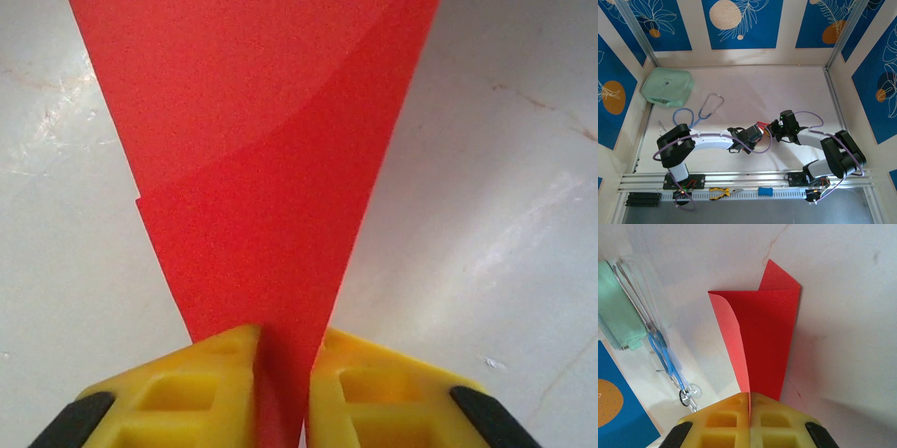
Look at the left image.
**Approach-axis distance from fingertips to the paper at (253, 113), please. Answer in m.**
around 0.030m

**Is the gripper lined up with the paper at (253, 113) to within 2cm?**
no

